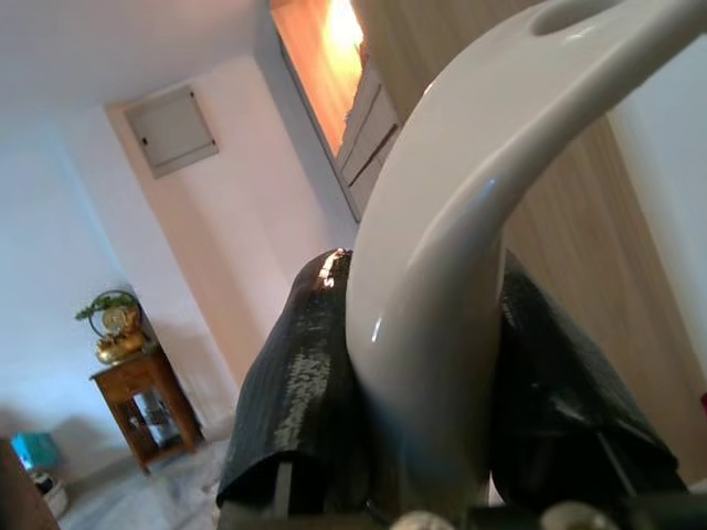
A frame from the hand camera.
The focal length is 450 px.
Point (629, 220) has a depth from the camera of 0.96 m.
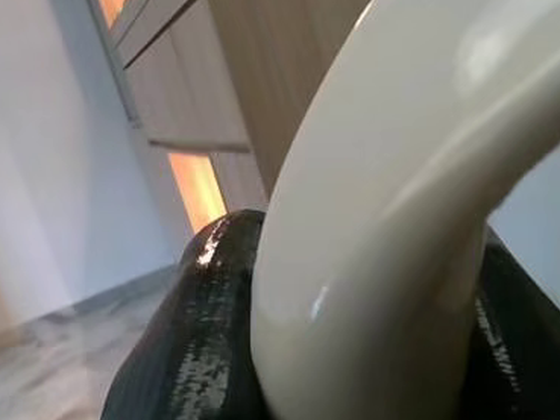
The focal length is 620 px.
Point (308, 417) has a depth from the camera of 0.06 m.
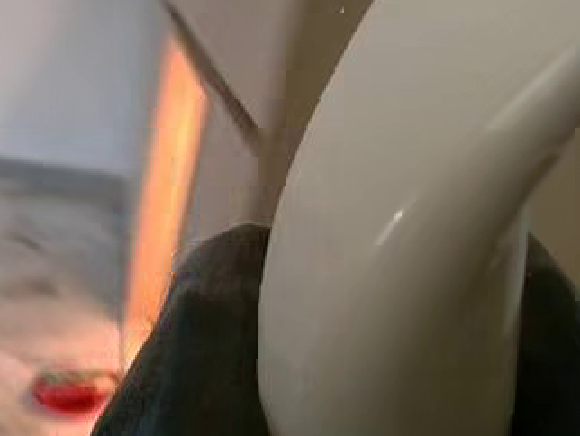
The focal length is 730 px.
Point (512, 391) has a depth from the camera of 0.06 m.
